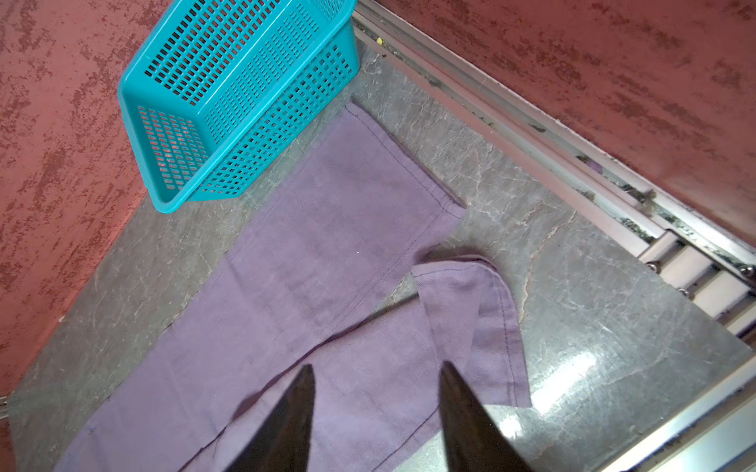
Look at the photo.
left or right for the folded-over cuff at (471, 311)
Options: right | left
right
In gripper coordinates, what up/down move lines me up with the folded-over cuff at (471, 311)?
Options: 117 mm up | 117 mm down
117 mm down
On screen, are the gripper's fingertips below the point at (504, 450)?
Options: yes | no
no
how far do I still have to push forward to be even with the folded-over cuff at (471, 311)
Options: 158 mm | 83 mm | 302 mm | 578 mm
158 mm
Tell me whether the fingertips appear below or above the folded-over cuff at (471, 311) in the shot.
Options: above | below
below
